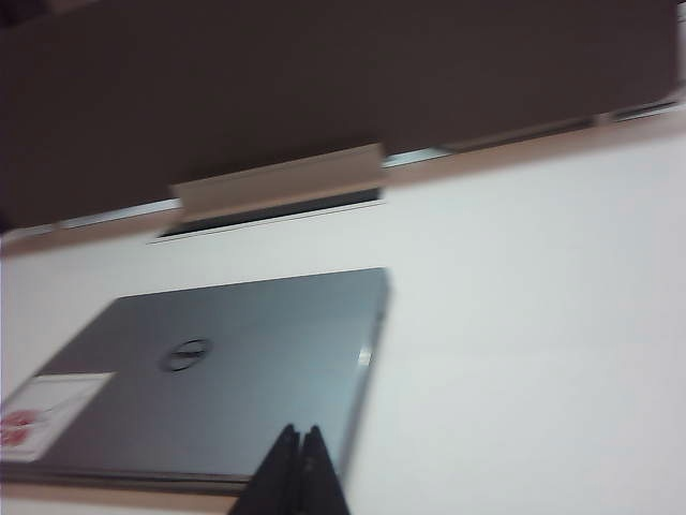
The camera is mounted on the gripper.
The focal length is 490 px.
- the white sticker at pixel [44, 407] fingertip range (mm): 402
